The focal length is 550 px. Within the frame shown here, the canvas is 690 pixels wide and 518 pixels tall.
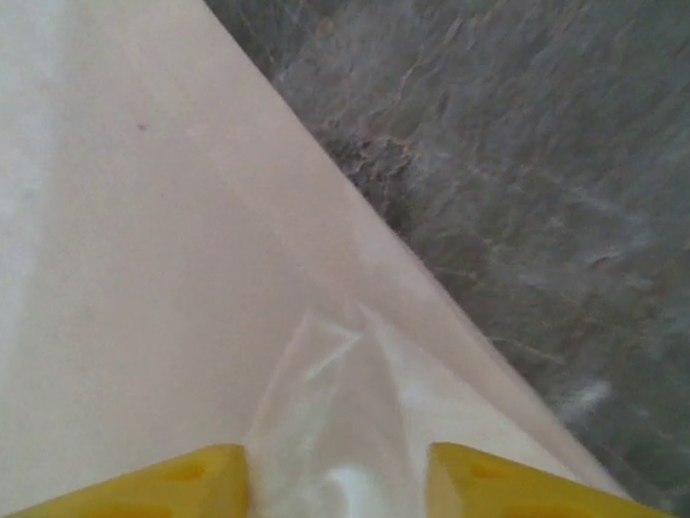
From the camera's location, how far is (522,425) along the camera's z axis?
4.93 inches

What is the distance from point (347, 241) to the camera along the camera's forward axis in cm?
12.0

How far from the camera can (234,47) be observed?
0.378 ft

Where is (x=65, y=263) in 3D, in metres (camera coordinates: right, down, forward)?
(-0.062, 0.001, 0.120)

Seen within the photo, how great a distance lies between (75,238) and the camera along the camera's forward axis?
4.71 inches

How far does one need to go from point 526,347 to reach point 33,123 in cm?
11.8

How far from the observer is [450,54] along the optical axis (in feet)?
0.380

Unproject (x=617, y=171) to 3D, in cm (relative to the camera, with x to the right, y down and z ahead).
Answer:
(5.8, -1.9, 11.9)

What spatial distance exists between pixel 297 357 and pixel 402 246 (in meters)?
0.033

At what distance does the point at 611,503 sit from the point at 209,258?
87 millimetres

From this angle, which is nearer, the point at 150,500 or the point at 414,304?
the point at 150,500

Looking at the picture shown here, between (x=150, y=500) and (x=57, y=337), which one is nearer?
(x=150, y=500)

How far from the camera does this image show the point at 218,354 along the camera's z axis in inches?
4.85

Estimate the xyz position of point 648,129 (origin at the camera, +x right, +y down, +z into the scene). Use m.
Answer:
(0.064, -0.028, 0.118)

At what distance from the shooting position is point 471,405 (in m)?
0.114

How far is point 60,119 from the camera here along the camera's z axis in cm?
11.7

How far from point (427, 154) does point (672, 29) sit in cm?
5.7

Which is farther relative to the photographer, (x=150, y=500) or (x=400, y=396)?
(x=400, y=396)

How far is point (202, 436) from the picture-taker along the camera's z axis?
0.412 ft

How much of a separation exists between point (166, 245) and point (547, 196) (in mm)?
83

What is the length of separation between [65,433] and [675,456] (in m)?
0.140
